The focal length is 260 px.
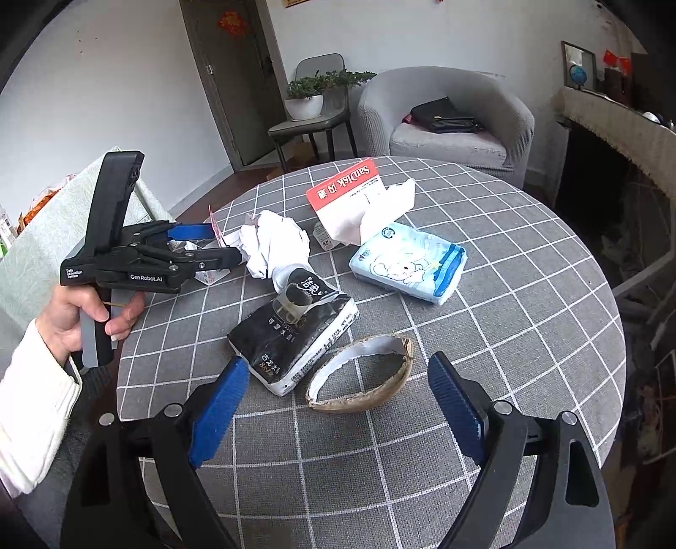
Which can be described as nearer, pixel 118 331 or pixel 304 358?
pixel 304 358

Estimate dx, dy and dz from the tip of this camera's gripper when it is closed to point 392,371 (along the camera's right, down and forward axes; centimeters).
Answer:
(3.1, 1.3, 1.3)

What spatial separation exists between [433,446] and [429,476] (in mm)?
16

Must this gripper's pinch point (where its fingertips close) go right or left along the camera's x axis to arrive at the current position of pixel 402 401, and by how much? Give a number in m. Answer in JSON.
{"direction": "right", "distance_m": 0.034}

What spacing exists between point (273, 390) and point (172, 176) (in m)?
2.242

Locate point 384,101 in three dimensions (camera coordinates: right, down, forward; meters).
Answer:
(0.191, -0.740, 0.849)

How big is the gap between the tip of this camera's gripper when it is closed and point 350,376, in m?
0.024

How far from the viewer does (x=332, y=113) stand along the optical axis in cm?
121.8

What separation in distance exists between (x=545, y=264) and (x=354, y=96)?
1565mm

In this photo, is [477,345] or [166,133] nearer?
[477,345]

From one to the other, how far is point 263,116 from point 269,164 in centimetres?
70.4

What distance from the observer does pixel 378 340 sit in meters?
0.147

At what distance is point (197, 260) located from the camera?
0.596 ft

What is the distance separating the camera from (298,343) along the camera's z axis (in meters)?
0.143

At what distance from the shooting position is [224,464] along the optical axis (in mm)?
115

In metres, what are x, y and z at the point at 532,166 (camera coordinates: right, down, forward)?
(1.187, -0.717, 1.116)

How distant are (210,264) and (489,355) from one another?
0.696ft

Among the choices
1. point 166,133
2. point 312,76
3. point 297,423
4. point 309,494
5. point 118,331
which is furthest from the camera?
point 166,133

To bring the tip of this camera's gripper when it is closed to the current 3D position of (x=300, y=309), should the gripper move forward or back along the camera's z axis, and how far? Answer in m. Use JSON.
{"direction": "forward", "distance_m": 0.027}

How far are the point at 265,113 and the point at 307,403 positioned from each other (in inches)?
114.52

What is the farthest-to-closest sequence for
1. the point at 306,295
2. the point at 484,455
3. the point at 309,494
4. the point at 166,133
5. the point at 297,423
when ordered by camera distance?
the point at 166,133 > the point at 306,295 > the point at 297,423 > the point at 309,494 > the point at 484,455

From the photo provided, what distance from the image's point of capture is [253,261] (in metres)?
0.184

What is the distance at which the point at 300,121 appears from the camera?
1.244 metres

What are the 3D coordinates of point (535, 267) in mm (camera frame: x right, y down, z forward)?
(164, -14, 168)

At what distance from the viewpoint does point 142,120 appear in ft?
4.045

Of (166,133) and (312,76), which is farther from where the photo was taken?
(166,133)

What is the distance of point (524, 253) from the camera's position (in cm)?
18.2
